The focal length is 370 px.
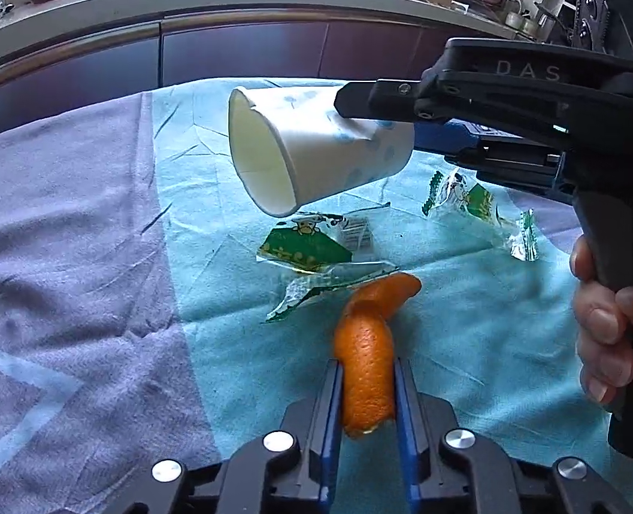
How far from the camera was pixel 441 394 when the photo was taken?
14.3cm

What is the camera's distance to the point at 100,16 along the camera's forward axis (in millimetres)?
344

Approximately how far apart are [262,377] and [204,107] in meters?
0.226

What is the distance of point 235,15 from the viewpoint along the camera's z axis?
486 mm

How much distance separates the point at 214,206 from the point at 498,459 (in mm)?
182

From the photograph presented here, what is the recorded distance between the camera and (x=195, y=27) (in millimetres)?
457

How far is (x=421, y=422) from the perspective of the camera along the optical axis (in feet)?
0.269

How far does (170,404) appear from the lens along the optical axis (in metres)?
0.122

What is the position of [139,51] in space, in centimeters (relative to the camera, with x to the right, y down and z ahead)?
(-26.2, -29.2, 42.5)

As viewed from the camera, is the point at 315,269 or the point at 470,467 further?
the point at 315,269

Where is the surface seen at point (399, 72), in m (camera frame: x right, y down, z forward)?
(0.203, -0.488, 0.866)

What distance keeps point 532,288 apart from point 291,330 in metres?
0.149

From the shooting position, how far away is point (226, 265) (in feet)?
0.568

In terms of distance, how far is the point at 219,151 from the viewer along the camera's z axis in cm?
23.8

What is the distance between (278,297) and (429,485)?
11.4 centimetres

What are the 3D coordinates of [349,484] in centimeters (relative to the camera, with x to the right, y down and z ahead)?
(0.9, 8.0, 11.2)

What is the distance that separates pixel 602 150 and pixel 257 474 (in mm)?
135

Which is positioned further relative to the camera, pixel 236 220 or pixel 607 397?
pixel 236 220

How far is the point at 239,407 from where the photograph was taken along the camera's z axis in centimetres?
12.7

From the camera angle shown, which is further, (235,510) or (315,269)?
(315,269)

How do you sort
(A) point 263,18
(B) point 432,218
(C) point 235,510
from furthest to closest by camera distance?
1. (A) point 263,18
2. (B) point 432,218
3. (C) point 235,510

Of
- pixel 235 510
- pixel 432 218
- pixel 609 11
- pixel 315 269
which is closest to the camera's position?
pixel 235 510

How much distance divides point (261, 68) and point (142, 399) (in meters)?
0.611
